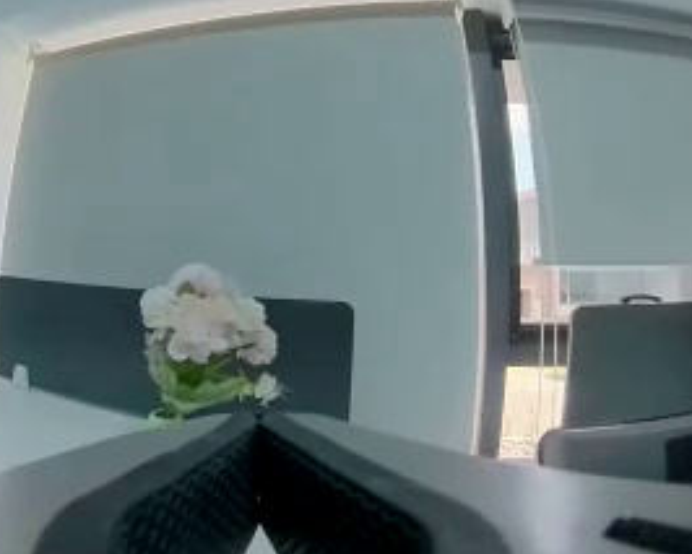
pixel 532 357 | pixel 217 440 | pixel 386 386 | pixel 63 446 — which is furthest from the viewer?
pixel 532 357

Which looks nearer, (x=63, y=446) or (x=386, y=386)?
(x=63, y=446)

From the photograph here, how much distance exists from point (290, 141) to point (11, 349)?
779mm

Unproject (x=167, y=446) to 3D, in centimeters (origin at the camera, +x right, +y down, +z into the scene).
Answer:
(-4.2, 4.3, 8.8)

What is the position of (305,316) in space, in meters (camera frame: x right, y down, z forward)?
(-0.063, 0.064, 0.634)

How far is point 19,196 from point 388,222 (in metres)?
0.993

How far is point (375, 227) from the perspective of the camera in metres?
0.812

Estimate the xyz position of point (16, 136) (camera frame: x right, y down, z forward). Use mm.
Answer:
(-954, -400, 846)

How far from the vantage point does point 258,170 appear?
32.37 inches

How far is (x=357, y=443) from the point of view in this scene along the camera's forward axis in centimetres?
9.9

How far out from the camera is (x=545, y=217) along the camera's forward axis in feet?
2.771

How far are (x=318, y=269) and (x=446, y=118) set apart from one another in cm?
42.7

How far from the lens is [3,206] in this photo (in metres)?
0.840

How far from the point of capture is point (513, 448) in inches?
34.82

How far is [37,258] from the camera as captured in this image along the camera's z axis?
0.829m

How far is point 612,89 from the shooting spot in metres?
0.853

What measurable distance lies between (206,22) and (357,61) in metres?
0.419

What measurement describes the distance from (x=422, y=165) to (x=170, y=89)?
0.636 m

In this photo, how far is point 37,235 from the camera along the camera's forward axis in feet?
2.724

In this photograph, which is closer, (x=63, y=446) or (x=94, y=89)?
(x=63, y=446)

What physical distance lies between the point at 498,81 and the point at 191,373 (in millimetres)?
965

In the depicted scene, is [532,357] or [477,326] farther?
[532,357]

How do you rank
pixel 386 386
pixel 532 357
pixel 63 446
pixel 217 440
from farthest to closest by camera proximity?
pixel 532 357 → pixel 386 386 → pixel 63 446 → pixel 217 440
